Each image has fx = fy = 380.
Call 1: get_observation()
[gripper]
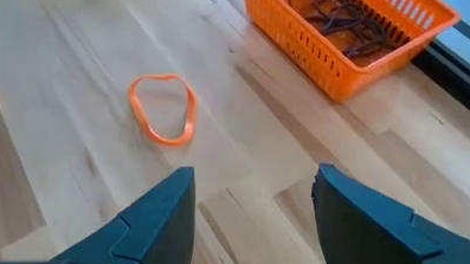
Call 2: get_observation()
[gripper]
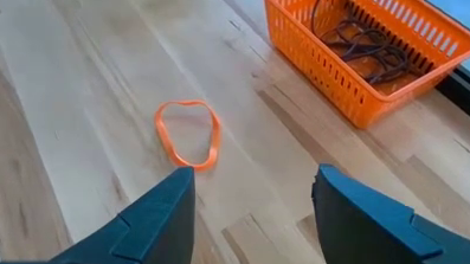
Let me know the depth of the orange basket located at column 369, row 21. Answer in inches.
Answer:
14.6
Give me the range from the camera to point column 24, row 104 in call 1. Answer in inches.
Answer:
11.5
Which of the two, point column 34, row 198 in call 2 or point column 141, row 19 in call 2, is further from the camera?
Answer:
point column 141, row 19 in call 2
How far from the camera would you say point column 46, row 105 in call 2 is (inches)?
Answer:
12.5
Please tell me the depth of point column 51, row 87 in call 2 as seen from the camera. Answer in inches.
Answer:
13.0
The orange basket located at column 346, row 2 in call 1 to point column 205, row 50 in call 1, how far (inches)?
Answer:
5.8
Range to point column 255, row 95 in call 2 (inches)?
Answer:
13.1
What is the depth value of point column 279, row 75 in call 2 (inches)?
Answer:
13.6
